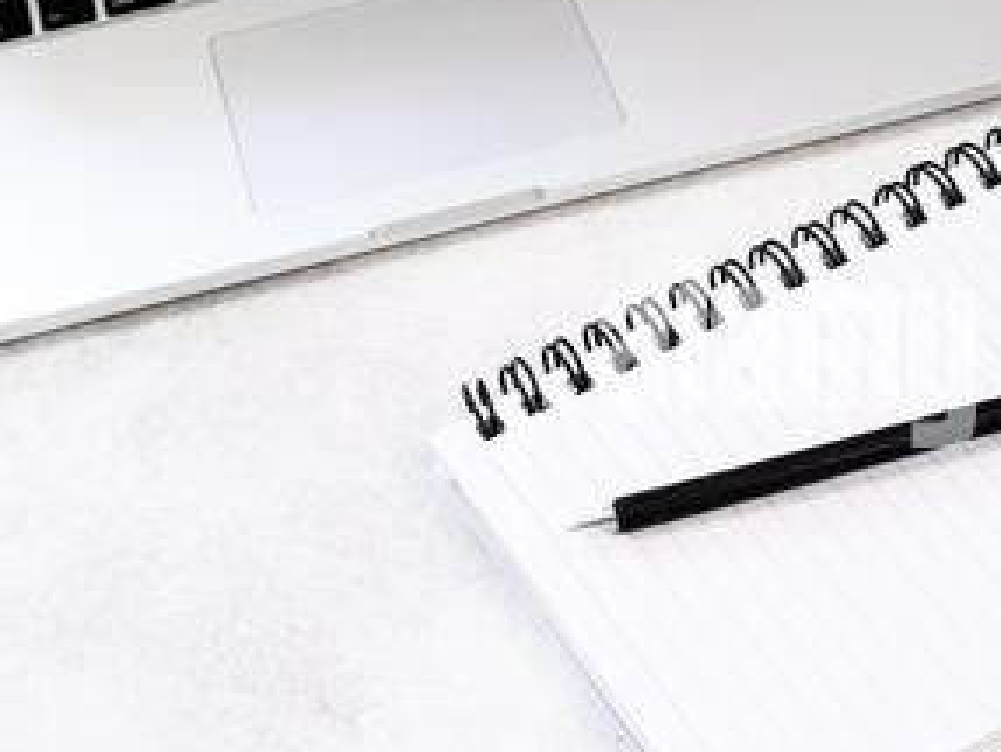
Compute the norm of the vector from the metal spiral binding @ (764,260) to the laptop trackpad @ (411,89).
The distance of the metal spiral binding @ (764,260) from the laptop trackpad @ (411,89) is about 11.7 cm.

